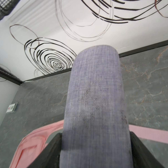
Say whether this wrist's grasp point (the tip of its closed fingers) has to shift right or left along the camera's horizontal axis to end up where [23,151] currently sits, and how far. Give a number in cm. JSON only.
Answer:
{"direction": "left", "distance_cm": 20.9}

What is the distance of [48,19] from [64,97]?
11.84 inches

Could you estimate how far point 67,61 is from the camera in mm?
541

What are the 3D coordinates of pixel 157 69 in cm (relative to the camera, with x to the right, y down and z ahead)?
(23.8, -4.3, 27.9)

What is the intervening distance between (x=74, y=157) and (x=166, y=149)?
24.9cm

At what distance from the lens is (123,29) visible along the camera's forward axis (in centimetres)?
33.1

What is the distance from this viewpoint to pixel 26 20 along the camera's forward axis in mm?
390

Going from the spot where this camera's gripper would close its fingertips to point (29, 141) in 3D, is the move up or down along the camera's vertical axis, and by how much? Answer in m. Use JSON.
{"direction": "down", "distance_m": 0.135}

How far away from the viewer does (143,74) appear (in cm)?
29.7

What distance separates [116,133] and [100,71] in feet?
0.175

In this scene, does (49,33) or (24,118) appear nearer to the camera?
(49,33)

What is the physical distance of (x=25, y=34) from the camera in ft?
1.477

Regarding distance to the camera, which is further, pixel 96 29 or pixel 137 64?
pixel 96 29

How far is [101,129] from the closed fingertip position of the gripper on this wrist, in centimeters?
3.0

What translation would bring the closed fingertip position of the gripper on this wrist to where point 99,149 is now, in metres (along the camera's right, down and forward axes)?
(0.001, -0.007, -0.028)

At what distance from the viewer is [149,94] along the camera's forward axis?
26.2 centimetres

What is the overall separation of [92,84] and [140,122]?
9.40 inches

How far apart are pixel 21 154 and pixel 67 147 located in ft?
1.198

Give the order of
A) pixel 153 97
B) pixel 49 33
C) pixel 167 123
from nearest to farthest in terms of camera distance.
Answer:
pixel 167 123
pixel 153 97
pixel 49 33

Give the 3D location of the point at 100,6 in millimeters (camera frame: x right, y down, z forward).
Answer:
(53, -230, 290)

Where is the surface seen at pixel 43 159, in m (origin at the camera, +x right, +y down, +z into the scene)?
(-0.026, 0.046, 0.065)

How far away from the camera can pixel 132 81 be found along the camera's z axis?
0.308 m

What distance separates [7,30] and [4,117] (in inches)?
19.67

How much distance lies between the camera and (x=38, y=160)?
6.4 centimetres

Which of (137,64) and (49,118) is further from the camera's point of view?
(49,118)

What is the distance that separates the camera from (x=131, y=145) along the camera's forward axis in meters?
0.074

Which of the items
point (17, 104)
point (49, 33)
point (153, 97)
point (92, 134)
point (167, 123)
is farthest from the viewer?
point (17, 104)
